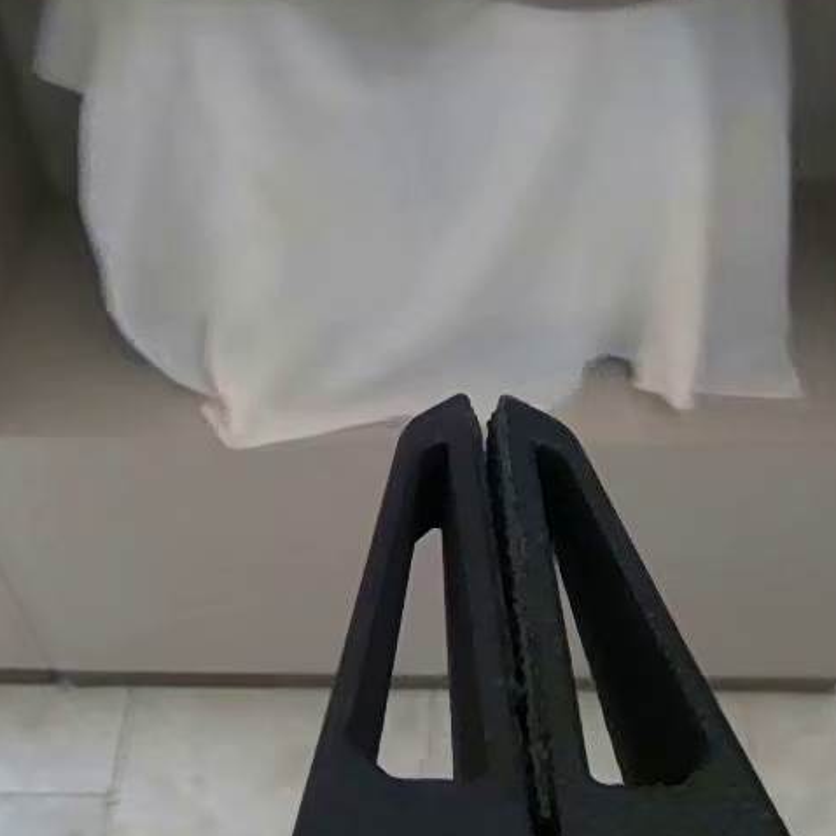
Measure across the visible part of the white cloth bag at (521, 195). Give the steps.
True size ~ 53.7 cm
Endpoints: (84, 210), (790, 187)
Size in the image = sqrt((790 - 84)**2 + (210 - 187)**2) = 706 px
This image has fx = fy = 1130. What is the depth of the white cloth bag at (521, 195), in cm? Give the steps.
Distance = focal length * true size / size in the image = 1130 * 53.7 / 706 = 86.0 cm
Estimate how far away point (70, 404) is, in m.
0.958
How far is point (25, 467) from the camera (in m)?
0.963
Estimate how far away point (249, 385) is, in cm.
90.7
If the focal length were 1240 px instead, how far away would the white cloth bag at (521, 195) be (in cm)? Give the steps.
Distance = focal length * true size / size in the image = 1240 * 53.7 / 706 = 94.3 cm
